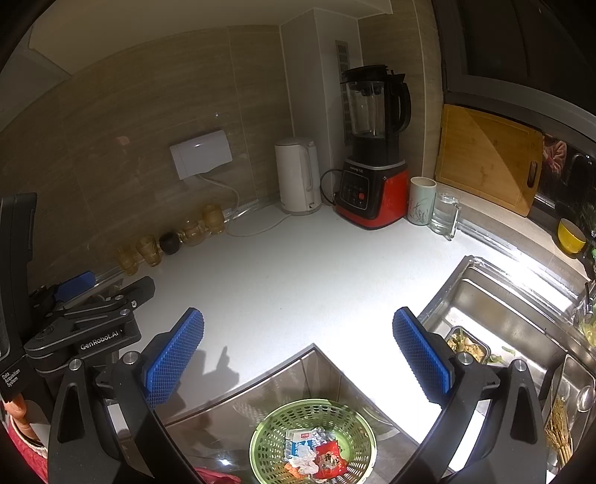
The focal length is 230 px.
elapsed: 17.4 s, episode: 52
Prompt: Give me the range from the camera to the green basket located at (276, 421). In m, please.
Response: around 0.424 m

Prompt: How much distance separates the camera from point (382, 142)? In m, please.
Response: around 0.564 m

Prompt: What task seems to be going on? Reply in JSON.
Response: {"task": "kitchen cleanup", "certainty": "moderate"}

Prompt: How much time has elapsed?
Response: 17.4 seconds have elapsed.

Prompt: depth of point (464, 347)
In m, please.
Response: around 0.495 m

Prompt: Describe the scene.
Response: A kitchen corner with a white counter holds a white kettle, a red and black blender, a mug and a row of small glasses. A metal sink with some dishes and food scraps is on the right, and a wooden cutting board leans behind it. In front, a green basket holds wrappers and crumpled scraps, with black gripper arms with blue pads on either side.

